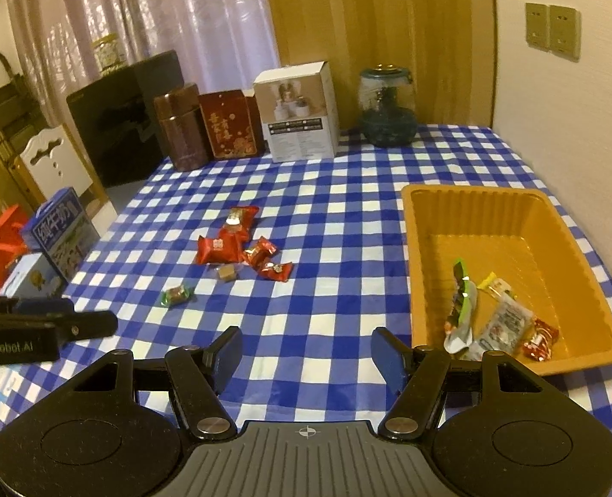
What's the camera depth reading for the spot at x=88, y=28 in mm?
1144

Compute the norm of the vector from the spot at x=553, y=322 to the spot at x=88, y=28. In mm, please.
2162

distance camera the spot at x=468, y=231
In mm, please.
401

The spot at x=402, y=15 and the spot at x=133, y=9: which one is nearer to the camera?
spot at x=402, y=15

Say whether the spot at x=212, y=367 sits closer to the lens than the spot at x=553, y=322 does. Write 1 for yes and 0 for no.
1

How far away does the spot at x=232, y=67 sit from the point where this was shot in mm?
1396

